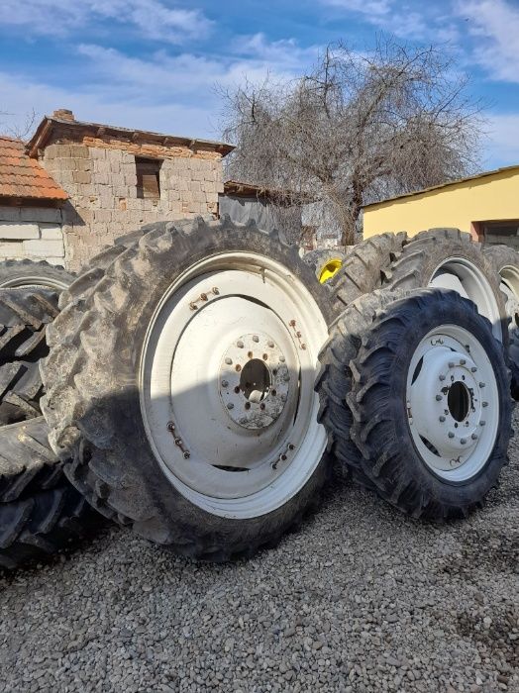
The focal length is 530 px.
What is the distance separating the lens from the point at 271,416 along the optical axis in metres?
2.38

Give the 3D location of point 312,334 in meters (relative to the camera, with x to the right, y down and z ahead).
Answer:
(0.27, -0.06, 2.68)

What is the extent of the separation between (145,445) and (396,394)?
1.16 m

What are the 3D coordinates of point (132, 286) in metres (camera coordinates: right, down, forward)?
(-0.45, -0.21, 1.88)

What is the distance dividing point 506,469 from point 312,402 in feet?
4.80

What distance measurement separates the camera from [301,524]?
2572 mm

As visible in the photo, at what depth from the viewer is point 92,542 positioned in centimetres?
249

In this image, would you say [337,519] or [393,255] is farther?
[393,255]

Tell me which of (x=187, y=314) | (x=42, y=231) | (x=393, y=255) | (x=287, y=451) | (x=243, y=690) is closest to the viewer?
(x=243, y=690)

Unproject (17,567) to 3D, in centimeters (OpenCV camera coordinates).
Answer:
(-106, 97, 231)

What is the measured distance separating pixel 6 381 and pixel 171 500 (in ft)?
3.77

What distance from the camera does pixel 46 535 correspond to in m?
2.22

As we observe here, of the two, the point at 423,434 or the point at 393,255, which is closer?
the point at 423,434

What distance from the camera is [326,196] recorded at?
1593 cm

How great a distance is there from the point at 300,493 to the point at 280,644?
2.46ft

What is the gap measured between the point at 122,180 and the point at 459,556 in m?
10.6

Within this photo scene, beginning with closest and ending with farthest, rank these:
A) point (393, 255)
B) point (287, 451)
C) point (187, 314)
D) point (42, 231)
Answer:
1. point (187, 314)
2. point (287, 451)
3. point (393, 255)
4. point (42, 231)

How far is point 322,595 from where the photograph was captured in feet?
6.82

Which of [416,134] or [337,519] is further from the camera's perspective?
[416,134]

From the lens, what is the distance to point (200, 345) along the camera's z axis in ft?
7.21

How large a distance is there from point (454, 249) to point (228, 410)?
99.8 inches

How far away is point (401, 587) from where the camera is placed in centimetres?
211

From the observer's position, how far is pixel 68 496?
7.57 feet
